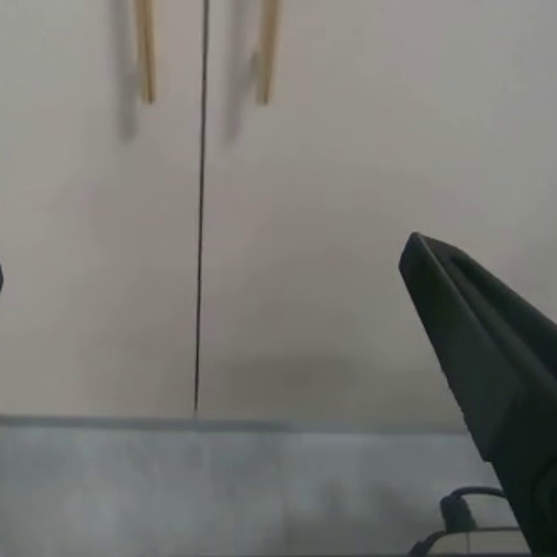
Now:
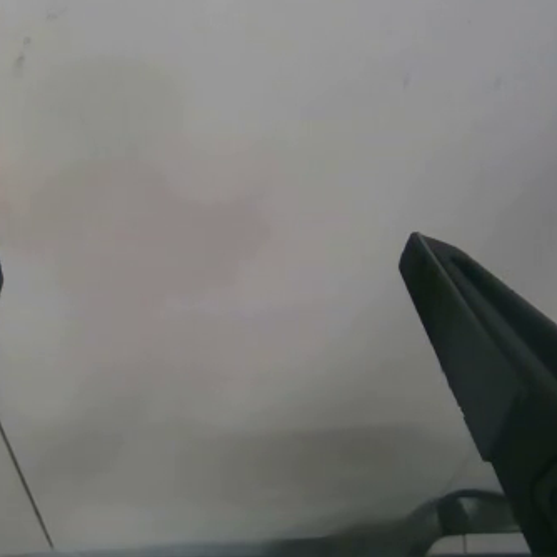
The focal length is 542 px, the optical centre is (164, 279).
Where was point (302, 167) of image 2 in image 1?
[495, 38]
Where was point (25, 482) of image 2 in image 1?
[203, 327]
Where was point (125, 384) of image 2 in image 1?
[317, 225]
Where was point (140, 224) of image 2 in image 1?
[377, 76]
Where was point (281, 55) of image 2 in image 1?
out of view
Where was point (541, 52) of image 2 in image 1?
out of view
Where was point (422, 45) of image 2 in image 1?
out of view
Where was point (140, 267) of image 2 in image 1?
[365, 114]
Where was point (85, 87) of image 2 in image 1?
out of view
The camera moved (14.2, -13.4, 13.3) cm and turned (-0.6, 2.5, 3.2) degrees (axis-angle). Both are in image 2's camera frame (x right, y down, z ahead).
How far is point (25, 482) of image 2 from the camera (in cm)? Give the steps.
Match in image 1: (203, 327)
Lens distortion: small
Without the rotation = (203, 327) rotated by (0.6, -2.5, -3.2) degrees = (182, 320)
Shift in y = 320 − 482 = -162 px
Pixels from centre = 320 − 279 = 41 px
Depth = (focal length × move down − pixels from centre × move ahead) / shift = (542 × (-13.4) − 41 × 13.3) / (-162) = (-7262.8 − 545.3) / (-162) = -7808.1 / (-162) = 48.2 cm
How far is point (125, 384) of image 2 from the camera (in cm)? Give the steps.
Match in image 1: (317, 225)
Lens distortion: small
Without the rotation = (317, 225) rotated by (0.6, -2.5, -3.2) degrees = (289, 212)
Shift in y = 212 − 384 = -172 px
Pixels from centre = 212 − 279 = -67 px
Depth = (focal length × move down − pixels from centre × move ahead) / shift = (542 × (-13.4) − (-67) × 13.3) / (-172) = (-7262.8 − (-891.1)) / (-172) = -6371.7 / (-172) = 37.0 cm
